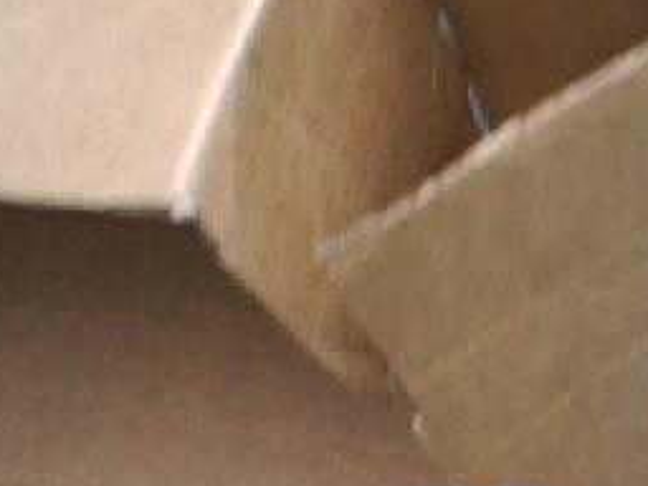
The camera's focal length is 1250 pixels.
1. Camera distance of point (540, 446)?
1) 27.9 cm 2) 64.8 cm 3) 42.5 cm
1
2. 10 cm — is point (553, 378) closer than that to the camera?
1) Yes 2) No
2
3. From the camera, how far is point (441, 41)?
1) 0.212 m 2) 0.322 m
2
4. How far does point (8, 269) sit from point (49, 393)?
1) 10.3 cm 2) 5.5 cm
2
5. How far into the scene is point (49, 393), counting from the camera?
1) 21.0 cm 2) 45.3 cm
2
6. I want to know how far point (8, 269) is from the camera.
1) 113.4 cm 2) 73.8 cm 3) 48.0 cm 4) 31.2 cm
3
